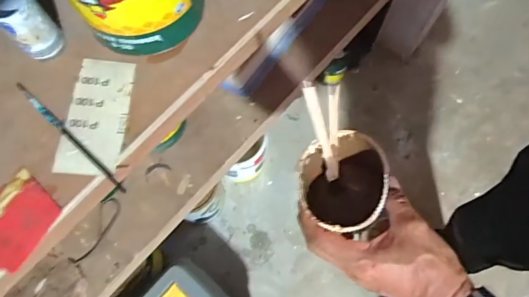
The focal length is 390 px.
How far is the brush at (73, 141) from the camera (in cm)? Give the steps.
Opposite edges: (17, 83), (125, 191)
Physical size parallel to the image plane ≈ 18.7 cm
Size in pixels = √((125 − 17)² + (191 − 83)²) = 153 px
Depth = focal length × physical size ÷ size in pixels = 390 × 18.7 ÷ 153 = 47.7 cm
